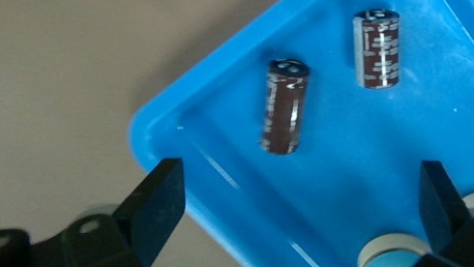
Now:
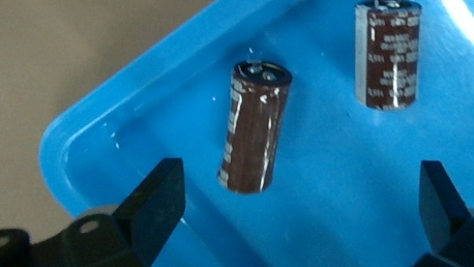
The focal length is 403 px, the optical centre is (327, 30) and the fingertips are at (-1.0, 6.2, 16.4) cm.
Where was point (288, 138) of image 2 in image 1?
[308, 113]
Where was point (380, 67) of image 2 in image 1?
[372, 60]
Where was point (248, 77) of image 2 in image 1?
[279, 71]
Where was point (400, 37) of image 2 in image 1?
[385, 38]
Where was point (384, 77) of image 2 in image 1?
[375, 66]
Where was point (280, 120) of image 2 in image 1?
[303, 101]
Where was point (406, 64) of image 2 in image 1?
[390, 56]
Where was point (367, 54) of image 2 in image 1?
[363, 51]
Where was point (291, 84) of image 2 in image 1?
[309, 74]
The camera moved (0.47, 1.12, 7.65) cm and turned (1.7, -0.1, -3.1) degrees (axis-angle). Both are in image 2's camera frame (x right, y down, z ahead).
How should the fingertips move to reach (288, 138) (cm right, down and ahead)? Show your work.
In image 1: (308, 113)
Lens distortion: small
With the camera's turn undone = (308, 113) rotated by (-1.7, 0.1, 3.1) degrees = (304, 124)
Parallax in x = 304 - 288 = 16 px
Pixels from centre = 304 - 327 = -23 px
Depth = (focal length × move right - pixels from centre × move ahead) / parallax = (403 × 0.47 - (-23) × 7.65) / 16 = (189.41 - (-175.95)) / 16 = 365.36 / 16 = 22.8 cm
Right of the camera = (x - centre x) × depth / focal length = (288 - 327) × 22.8 / 403 = -2.2 cm
Down from the camera = (y - centre y) × depth / focal length = (138 - 30) × 22.8 / 403 = 6.1 cm
From the fingertips = (right, down, depth) - fingertips = (-2.2, 6.1, 22.8) - (-1.0, 6.2, 16.4) = (-1.2, -0.1, 6.4) cm
If I closed now, would that point be between the fingertips? no
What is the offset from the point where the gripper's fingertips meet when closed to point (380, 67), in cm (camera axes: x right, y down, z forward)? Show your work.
In image 1: (372, 60)
Lens distortion: small
With the camera's turn undone = (372, 60) rotated by (-1.7, 0.1, 3.1) degrees = (371, 74)
Parallax in x = 371 - 380 = -9 px, too small to triangulate
Estimated depth ≈ 17.4 cm
Right of the camera = (x - centre x) × depth / focal length = (380 - 327) × 17.4 / 403 = 2.3 cm
Down from the camera = (y - centre y) × depth / focal length = (67 - 30) × 17.4 / 403 = 1.6 cm
From the fingertips = (right, down, depth) - fingertips = (2.3, 1.6, 17.4) - (-1.0, 6.2, 16.4) = (3.3, -4.6, 1.0) cm
If I closed now, would that point be between the fingertips? no
